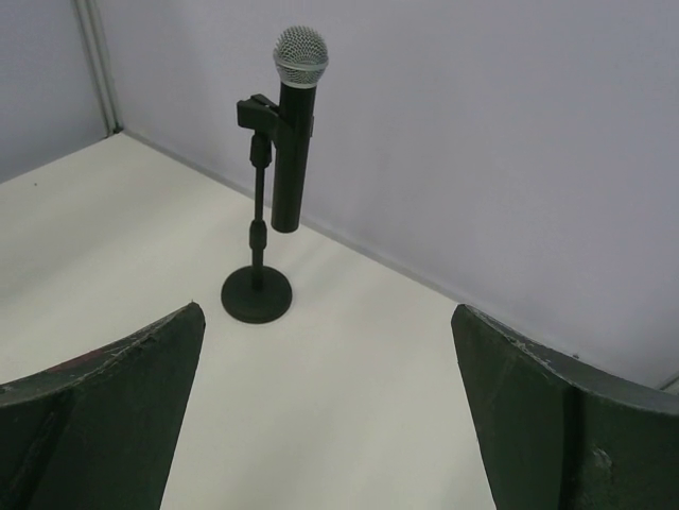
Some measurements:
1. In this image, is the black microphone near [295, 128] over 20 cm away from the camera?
yes
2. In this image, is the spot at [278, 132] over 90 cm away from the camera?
no
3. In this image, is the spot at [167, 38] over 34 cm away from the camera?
yes
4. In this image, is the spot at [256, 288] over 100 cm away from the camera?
no
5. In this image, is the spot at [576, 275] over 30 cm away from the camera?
yes
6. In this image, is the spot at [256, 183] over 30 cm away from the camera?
yes
